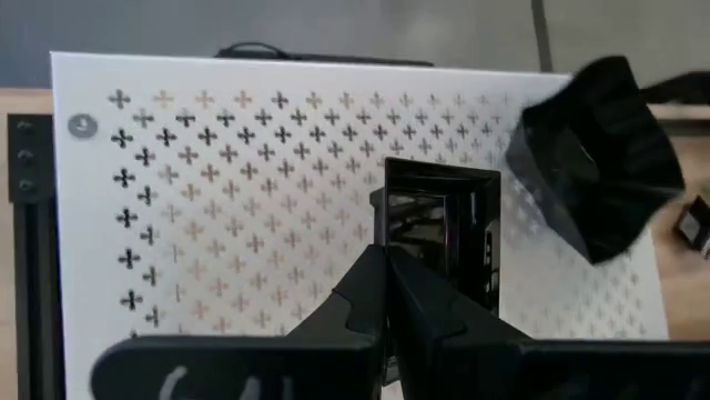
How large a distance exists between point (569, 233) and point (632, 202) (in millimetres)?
46

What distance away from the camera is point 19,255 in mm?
233

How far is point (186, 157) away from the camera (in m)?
0.15

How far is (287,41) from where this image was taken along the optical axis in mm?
1083

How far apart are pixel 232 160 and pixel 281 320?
71 millimetres

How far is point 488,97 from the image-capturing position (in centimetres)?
20.0

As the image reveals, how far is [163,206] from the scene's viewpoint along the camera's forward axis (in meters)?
0.14

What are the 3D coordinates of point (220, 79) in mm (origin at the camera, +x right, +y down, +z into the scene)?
(-59, -53, 153)

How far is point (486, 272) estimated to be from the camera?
12.2 centimetres

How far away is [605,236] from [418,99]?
0.12 meters

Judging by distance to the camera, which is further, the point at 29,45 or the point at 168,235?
the point at 29,45

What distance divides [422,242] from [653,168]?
15.7 cm

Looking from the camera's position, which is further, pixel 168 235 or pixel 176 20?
pixel 176 20

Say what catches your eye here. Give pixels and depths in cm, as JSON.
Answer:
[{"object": "small square black plate", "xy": [438, 235], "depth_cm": 12.9}]

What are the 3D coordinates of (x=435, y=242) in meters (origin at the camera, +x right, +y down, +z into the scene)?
(0.028, 0.014, 0.129)

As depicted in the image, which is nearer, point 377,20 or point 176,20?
point 176,20

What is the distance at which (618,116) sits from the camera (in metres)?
0.19

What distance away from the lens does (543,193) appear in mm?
183
